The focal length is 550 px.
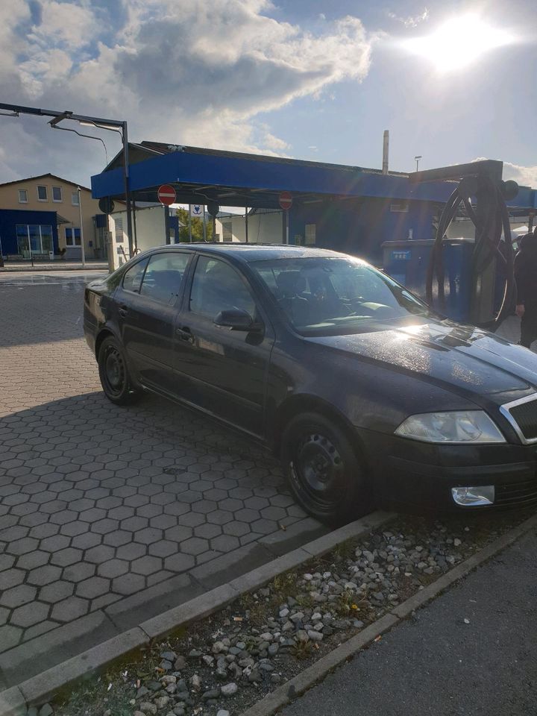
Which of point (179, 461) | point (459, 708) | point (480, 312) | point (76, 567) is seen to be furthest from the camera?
point (480, 312)

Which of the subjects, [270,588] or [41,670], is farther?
[270,588]

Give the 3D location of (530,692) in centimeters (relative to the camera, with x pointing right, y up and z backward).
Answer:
(104, -132, -218)

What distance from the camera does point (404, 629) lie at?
2.51 meters

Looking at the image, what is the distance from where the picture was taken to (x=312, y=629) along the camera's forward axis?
98.6 inches

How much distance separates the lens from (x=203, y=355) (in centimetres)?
415

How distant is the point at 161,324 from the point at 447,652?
3221 millimetres

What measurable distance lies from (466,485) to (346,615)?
911mm

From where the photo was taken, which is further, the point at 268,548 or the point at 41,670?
the point at 268,548

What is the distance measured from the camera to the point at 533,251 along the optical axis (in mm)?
7012

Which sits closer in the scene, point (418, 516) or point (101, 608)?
point (101, 608)

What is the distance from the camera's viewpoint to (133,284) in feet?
17.4

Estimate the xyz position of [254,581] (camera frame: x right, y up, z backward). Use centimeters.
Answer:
(-7, -112, -276)

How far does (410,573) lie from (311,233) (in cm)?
2346

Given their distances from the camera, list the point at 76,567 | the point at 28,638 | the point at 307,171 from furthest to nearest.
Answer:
the point at 307,171, the point at 76,567, the point at 28,638

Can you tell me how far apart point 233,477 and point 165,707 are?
6.96ft

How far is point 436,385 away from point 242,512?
1.53 meters

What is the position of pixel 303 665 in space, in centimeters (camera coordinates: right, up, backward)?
(15, -128, -230)

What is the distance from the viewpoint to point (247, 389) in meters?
3.78

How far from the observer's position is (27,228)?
52.6 metres

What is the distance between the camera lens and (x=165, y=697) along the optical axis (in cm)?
212

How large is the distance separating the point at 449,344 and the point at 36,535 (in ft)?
9.30

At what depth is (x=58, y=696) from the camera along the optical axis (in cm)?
210
